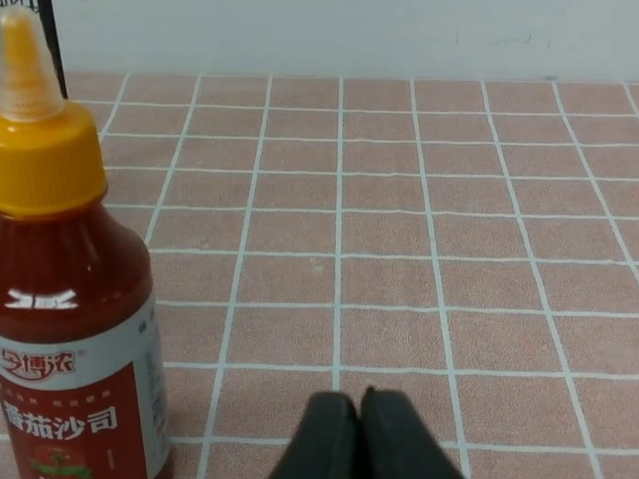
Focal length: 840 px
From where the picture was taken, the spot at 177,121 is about 54 cm away.
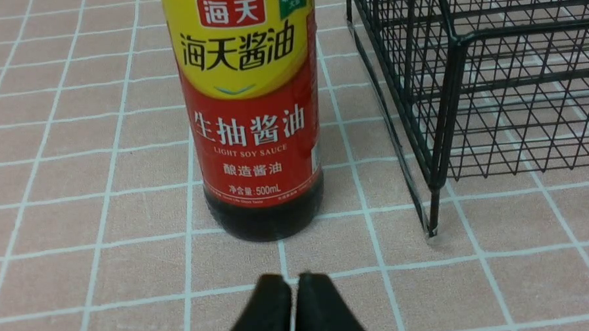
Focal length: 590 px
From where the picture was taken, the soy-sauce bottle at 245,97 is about 24 cm away.
